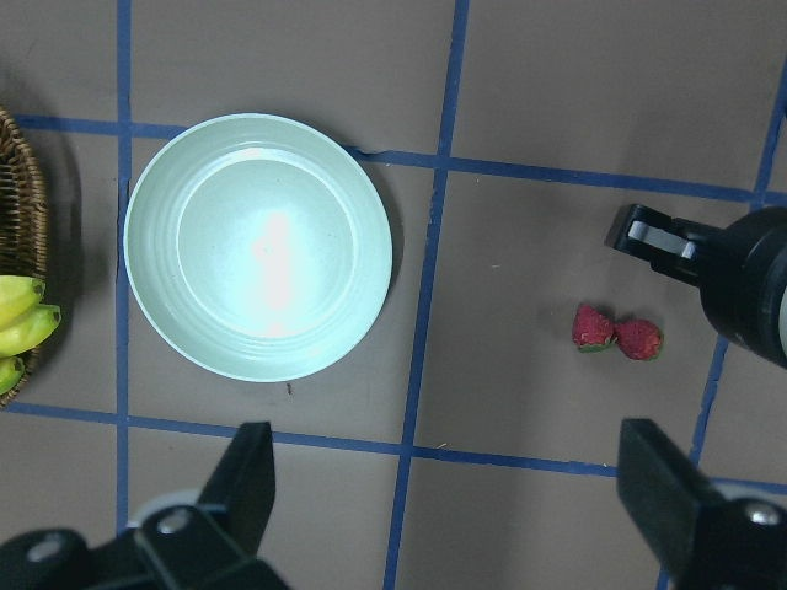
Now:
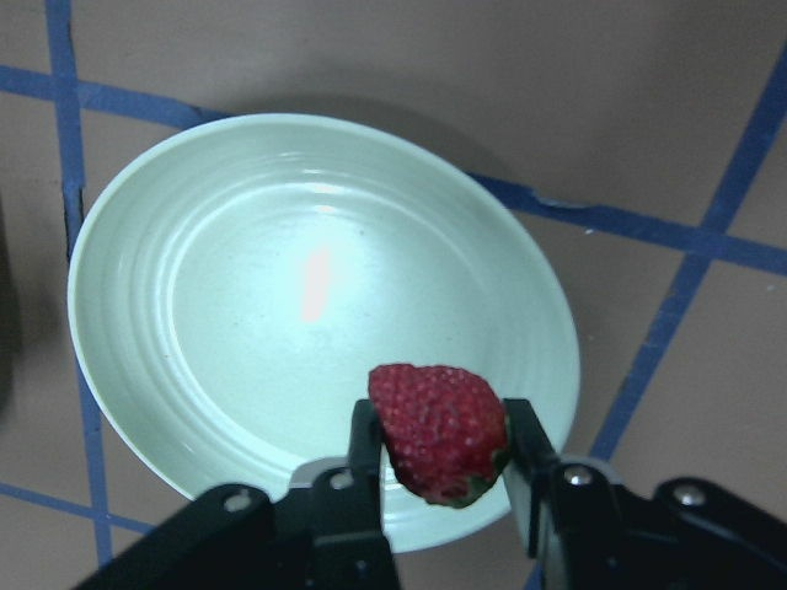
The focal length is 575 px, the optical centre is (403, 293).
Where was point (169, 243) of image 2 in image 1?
[177, 198]
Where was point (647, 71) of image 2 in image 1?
[393, 87]
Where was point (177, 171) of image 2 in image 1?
[184, 153]
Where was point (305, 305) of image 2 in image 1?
[251, 226]
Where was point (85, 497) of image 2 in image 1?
[113, 405]
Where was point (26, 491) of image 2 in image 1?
[70, 409]
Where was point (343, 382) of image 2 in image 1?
[276, 273]
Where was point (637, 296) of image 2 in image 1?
[419, 196]
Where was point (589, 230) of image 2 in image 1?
[387, 164]
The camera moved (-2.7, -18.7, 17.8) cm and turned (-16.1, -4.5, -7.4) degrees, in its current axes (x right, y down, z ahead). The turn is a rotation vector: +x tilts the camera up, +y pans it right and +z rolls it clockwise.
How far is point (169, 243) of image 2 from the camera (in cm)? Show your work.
Match in image 1: (177, 198)
Lens distortion: small
Corrected for the turn = (177, 198) rotated by (16.1, 4.5, 7.4) degrees = (234, -4)
Disparity in y = -4 - 243 = -247 px
Pixels from centre = -4 - 293 = -297 px
Depth = (focal length · move down - pixels from centre · move ahead) / disparity = (575 · (-18.7) - (-297) · 17.8) / (-247) = (-10752.5 - (-5286.6)) / (-247) = -5465.9 / (-247) = 22.1 cm
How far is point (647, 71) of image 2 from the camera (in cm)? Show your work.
Match in image 1: (393, 87)
Lens distortion: small
Corrected for the turn = (393, 87) rotated by (16.1, 4.5, 7.4) degrees = (483, -119)
Disparity in y = -119 - 71 = -190 px
Pixels from centre = -119 - 293 = -412 px
Depth = (focal length · move down - pixels from centre · move ahead) / disparity = (575 · (-18.7) - (-412) · 17.8) / (-190) = (-10752.5 - (-7333.6)) / (-190) = -3418.9 / (-190) = 18.0 cm
